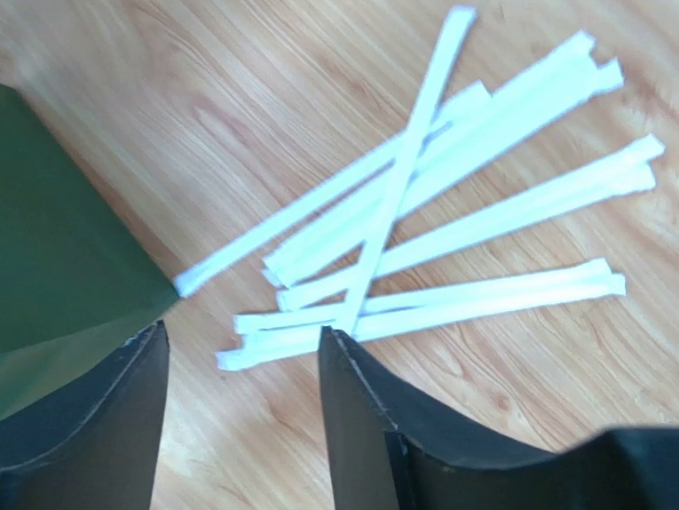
Prompt: distance camera the spot at [308, 142]
A. 39 cm
B. 22 cm
C. 12 cm
D. 7 cm
Response: A.

Prompt: What distance separates the spot at [382, 486] from the camera?
A. 30 cm
B. 16 cm
C. 4 cm
D. 8 cm
Response: D.

Prompt: The spot at [122, 425] — depth?
A. 6 cm
B. 9 cm
Response: B.

Prompt: What's the distance to the spot at [490, 450] from the camera position?
A. 16 cm
B. 8 cm
C. 36 cm
D. 79 cm
Response: B.

Prompt: What's the camera's distance to the spot at [54, 426]?
A. 8 cm
B. 1 cm
C. 2 cm
D. 4 cm
Response: A.

Prompt: Along the viewing direction, how far away is the spot at [112, 134]?
A. 68 cm
B. 40 cm
Response: B.

Prompt: Please tell me the depth of the spot at [105, 171] as seen from the camera.
A. 190 cm
B. 18 cm
C. 40 cm
D. 87 cm
Response: C.

Prompt: Give the 3D distance separating the spot at [382, 486] and the spot at [308, 142].
A. 49 cm
B. 33 cm
Response: B.

